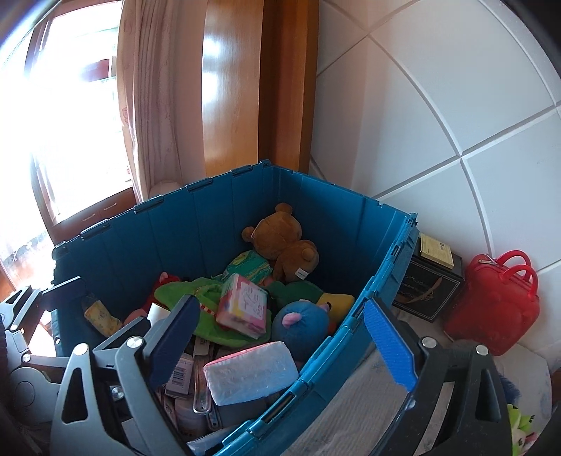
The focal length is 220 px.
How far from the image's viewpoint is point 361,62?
41.6 centimetres

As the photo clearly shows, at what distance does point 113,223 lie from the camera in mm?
299

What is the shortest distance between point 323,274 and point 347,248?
0.109 metres

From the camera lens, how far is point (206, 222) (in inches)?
18.17

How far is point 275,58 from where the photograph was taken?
46.4cm

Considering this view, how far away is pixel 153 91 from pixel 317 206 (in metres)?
1.181

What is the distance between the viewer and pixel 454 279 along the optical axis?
396 mm

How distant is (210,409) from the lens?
160 mm

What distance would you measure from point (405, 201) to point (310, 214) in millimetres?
287

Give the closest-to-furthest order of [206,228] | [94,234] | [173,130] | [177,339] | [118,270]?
[177,339], [94,234], [118,270], [206,228], [173,130]

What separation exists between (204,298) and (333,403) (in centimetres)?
33.2

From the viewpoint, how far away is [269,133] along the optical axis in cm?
59.9

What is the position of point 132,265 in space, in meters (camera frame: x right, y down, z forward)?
(-0.286, 0.055, 0.348)

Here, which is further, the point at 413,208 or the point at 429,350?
the point at 413,208

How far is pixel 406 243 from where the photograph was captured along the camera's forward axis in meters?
0.294

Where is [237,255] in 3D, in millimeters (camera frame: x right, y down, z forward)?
(-113, 50, 568)

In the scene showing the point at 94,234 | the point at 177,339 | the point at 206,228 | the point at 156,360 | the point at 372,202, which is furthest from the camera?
the point at 206,228

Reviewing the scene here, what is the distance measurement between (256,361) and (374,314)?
0.133 meters

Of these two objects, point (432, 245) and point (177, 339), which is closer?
point (177, 339)

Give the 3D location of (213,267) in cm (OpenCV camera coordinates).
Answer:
(-16.6, 7.6, 51.8)

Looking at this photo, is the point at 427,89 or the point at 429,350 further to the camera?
the point at 427,89

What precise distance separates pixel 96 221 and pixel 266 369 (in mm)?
1442

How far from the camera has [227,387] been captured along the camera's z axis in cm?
16.1
